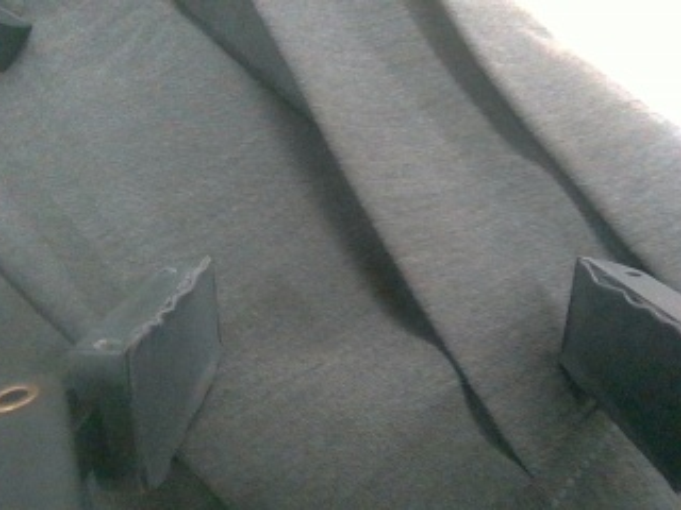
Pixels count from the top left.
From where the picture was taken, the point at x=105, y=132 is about 14.4 centimeters away.
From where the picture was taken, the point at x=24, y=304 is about 11.2 centimeters away.
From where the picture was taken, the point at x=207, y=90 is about 15.8 centimeters away.
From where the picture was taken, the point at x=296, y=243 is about 12.4 centimeters away.
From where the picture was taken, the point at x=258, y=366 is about 10.1 centimeters away.
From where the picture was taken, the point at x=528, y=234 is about 12.0 centimeters away.
